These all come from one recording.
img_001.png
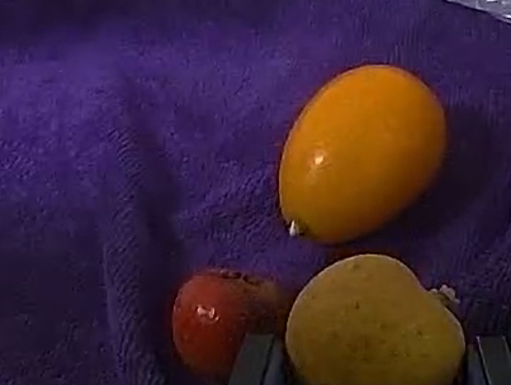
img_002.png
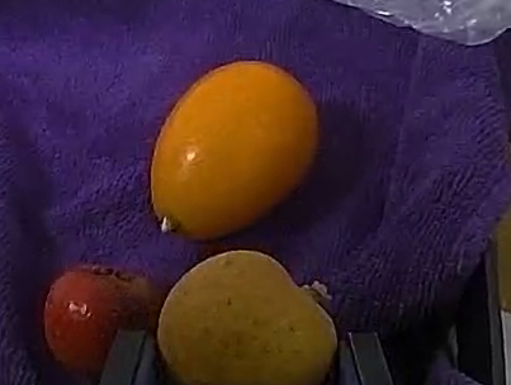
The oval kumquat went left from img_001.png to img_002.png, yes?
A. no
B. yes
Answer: B
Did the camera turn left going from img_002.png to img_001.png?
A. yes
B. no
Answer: A
